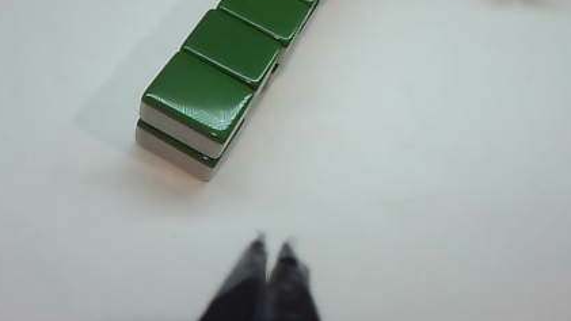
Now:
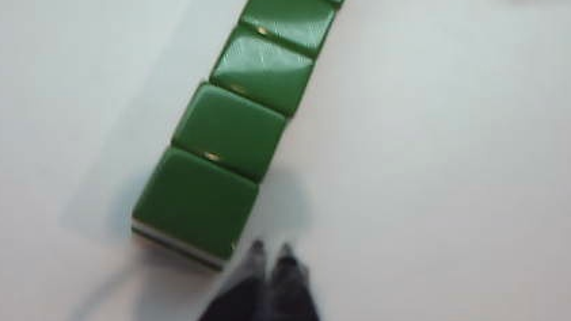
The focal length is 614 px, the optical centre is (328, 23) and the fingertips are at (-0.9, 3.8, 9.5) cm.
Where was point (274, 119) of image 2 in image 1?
[270, 42]
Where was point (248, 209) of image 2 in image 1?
[244, 105]
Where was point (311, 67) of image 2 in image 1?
[304, 11]
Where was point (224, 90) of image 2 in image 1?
[228, 14]
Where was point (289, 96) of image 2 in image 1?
[285, 27]
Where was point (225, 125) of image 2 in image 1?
[227, 40]
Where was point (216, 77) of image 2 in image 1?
[222, 6]
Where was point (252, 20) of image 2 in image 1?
out of view
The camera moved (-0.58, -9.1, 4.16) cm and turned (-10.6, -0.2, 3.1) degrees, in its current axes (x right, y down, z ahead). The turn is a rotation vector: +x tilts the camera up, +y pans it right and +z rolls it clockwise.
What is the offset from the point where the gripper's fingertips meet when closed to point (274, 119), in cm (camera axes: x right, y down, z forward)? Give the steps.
Match in image 1: (270, 42)
Lens distortion: small
Without the rotation = (270, 42) rotated by (10.6, 0.2, -3.1) degrees = (270, -69)
Shift in y = -69 - 119 = -188 px
Pixels from centre = -69 - 23 = -92 px
Depth = (focal length * move down - pixels from centre * move ahead) / shift = (614 * (-9.1) - (-92) * 4.16) / (-188) = (-5587.4 - (-382.72)) / (-188) = -5204.68 / (-188) = 27.7 cm
Right of the camera = (x - centre x) * depth / focal length = (274 - 328) * 27.7 / 614 = -2.4 cm
Down from the camera = (y - centre y) * depth / focal length = (119 - 23) * 27.7 / 614 = 4.3 cm
From the fingertips = (right, down, depth) - fingertips = (-2.4, 4.3, 27.7) - (-0.9, 3.8, 9.5) = (-1.5, 0.5, 18.2) cm
If I closed now, would that point be between the fingertips? no
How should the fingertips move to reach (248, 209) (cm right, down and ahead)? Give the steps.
Match in image 1: (244, 105)
Lens distortion: small
Without the rotation = (244, 105) rotated by (10.6, 0.2, -3.1) degrees = (248, -5)
Shift in y = -5 - 209 = -214 px
Pixels from centre = -5 - 23 = -28 px
Depth = (focal length * move down - pixels from centre * move ahead) / shift = (614 * (-9.1) - (-28) * 4.16) / (-214) = (-5587.4 - (-116.48)) / (-214) = -5470.92 / (-214) = 25.6 cm
Right of the camera = (x - centre x) * depth / focal length = (248 - 328) * 25.6 / 614 = -3.3 cm
Down from the camera = (y - centre y) * depth / focal length = (209 - 23) * 25.6 / 614 = 7.8 cm
From the fingertips = (right, down, depth) - fingertips = (-3.3, 7.8, 25.6) - (-0.9, 3.8, 9.5) = (-2.4, 4.0, 16.1) cm
If I closed now, would that point be between the fingertips? no
